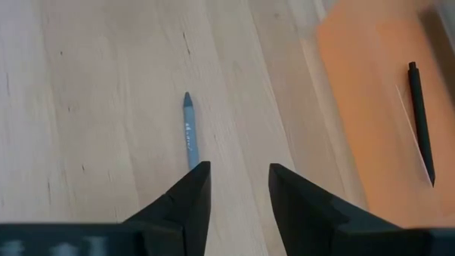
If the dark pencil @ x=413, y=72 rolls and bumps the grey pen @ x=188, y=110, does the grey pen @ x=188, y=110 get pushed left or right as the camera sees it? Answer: left
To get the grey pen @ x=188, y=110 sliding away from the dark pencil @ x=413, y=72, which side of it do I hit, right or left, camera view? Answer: right
